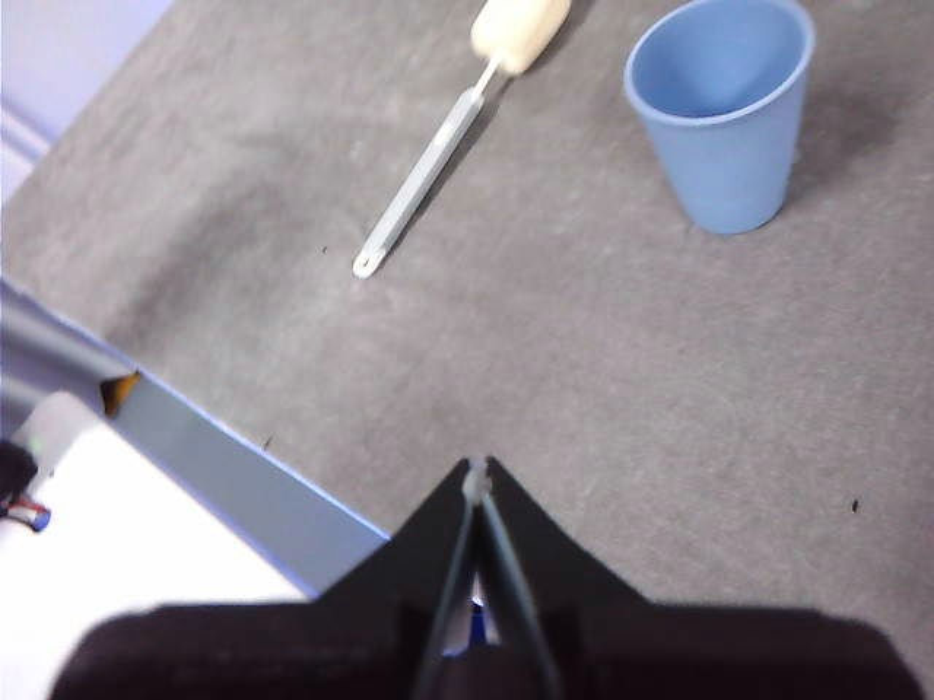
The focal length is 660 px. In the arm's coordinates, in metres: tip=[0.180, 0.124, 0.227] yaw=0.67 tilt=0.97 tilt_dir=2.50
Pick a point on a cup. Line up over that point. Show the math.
Cup: at (715, 76)
Spot straight below the gripper: (636, 636)
Gap right in the image ~ 0.084 m
Gap up in the image ~ 0.262 m
Image right, in the arm's axes = (cos(yaw), sin(yaw)) = (cos(0.67), sin(0.67)) = (0.784, 0.621)
Image up, in the arm's axes = (-sin(yaw), cos(yaw)) = (-0.621, 0.784)
Move = gap right * image right + gap up * image up = 0.084 * (0.784, 0.621) + 0.262 * (-0.621, 0.784) = (-0.097, 0.258) m
New position = tip + move = (0.180, 0.124) + (-0.097, 0.258) = (0.083, 0.382) m
Length of the move = sqrt((-0.097)**2 + 0.258**2) = 0.276 m
Lined up already (within 0.02 m)? 0.276 >= 0.02, so no
